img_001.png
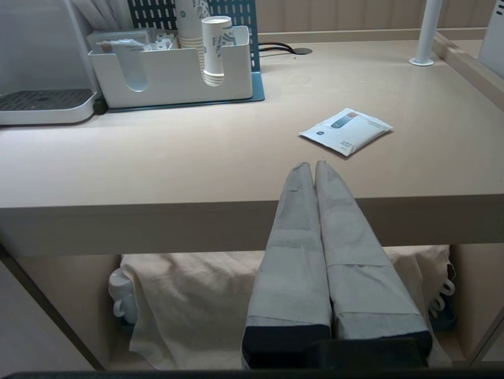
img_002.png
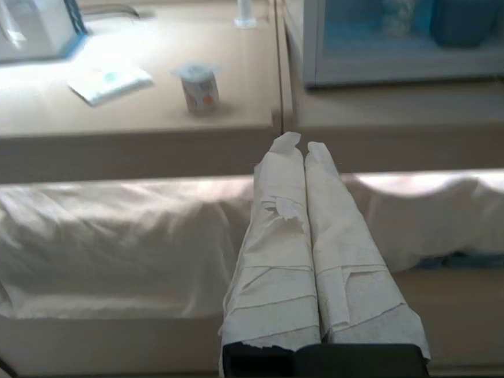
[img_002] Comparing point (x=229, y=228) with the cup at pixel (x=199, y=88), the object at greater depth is point (x=229, y=228).
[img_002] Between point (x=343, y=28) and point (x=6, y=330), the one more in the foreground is point (x=343, y=28).
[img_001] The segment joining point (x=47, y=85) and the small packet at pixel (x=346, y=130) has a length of 58.5 centimetres.
